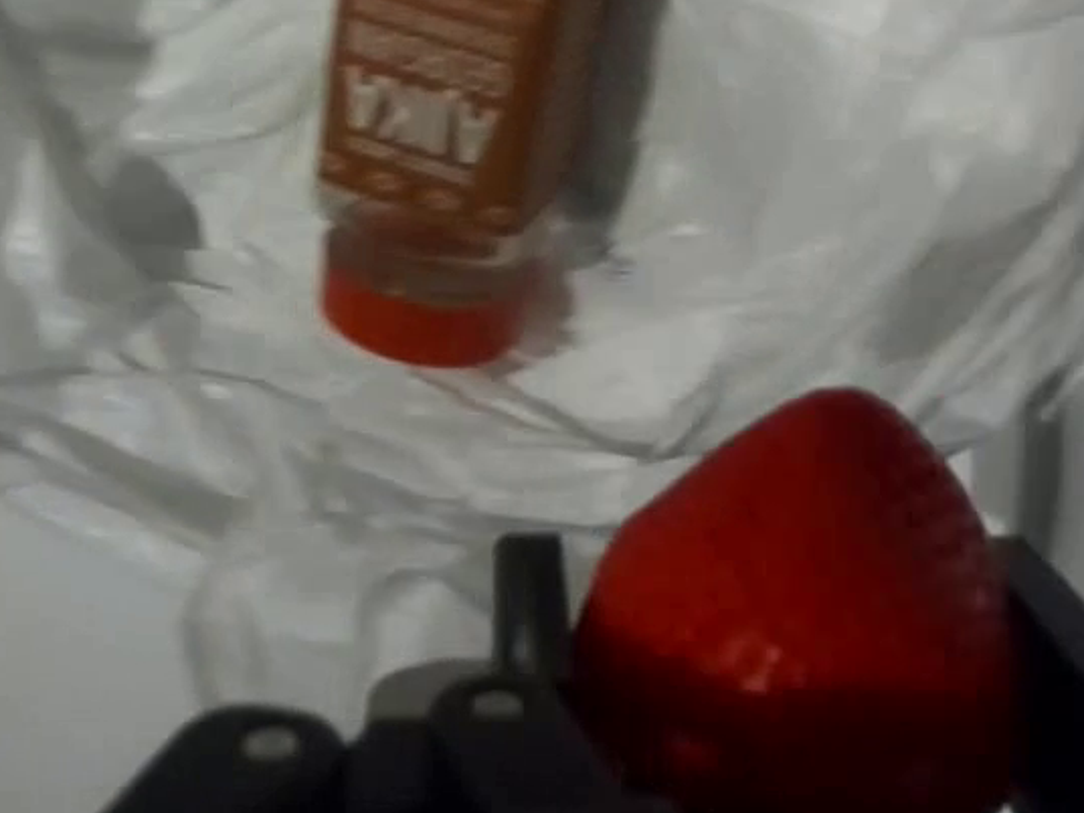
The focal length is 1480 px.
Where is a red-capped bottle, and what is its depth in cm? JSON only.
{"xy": [470, 21], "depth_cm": 26.0}
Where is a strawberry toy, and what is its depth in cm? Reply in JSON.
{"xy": [805, 648], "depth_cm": 13.1}
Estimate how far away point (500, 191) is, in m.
0.276
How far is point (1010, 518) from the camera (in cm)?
31.6
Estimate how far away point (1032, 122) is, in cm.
24.2
